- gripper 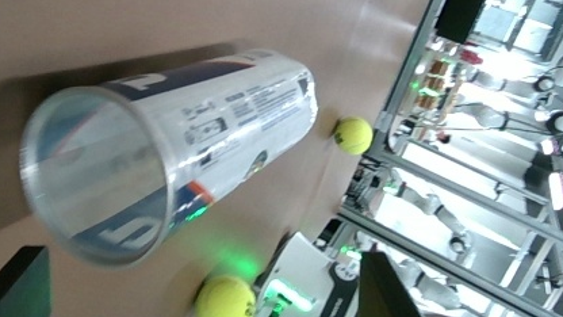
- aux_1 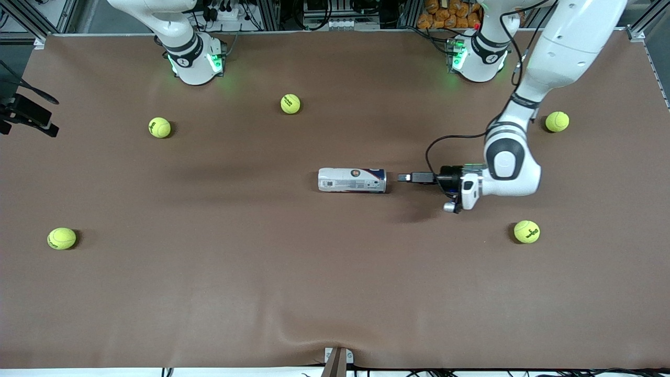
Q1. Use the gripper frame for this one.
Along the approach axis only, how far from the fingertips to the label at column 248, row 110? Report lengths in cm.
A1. ~10.6cm.

